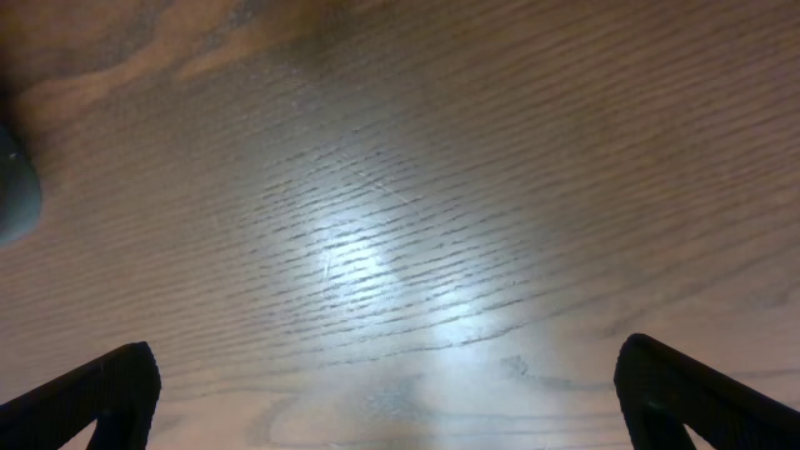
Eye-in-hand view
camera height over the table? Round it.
0.17m
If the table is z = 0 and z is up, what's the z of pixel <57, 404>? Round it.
0.12m
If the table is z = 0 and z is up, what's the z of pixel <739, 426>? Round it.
0.12m
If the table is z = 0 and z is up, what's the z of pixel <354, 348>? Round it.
0.00m
